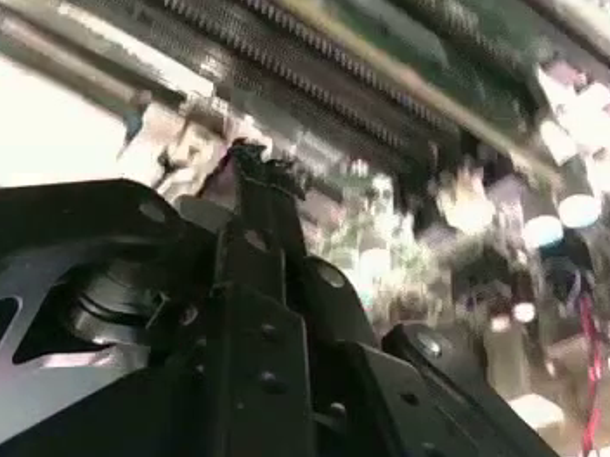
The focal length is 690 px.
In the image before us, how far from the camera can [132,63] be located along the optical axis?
5.75 inches

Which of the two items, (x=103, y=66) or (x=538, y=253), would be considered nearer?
(x=103, y=66)

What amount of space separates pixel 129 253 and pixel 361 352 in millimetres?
38

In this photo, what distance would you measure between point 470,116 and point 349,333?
0.130ft

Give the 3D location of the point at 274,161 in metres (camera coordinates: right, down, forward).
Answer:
(-0.007, -0.015, 0.159)

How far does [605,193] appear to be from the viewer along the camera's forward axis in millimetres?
171

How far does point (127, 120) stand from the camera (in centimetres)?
15.3

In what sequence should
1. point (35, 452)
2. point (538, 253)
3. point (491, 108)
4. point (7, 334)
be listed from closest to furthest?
1. point (35, 452)
2. point (7, 334)
3. point (491, 108)
4. point (538, 253)

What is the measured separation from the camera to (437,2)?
13.4 centimetres

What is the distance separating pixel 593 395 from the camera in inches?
7.84

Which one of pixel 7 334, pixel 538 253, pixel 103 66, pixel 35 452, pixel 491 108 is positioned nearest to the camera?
pixel 35 452

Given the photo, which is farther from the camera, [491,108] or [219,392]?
[491,108]

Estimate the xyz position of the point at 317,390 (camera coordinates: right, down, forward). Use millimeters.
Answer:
(2, 24, 104)

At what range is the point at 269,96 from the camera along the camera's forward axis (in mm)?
152

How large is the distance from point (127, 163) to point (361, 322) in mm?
77

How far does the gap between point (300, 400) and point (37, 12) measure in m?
0.101

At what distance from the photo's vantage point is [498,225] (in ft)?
0.599

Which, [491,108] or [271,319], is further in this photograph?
[491,108]

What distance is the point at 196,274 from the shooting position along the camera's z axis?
0.114m

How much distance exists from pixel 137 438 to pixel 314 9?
0.063 m

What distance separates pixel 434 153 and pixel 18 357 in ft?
0.328

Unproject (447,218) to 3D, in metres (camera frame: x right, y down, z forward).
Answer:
(0.030, -0.002, 0.155)

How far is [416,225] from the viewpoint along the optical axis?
0.159 meters
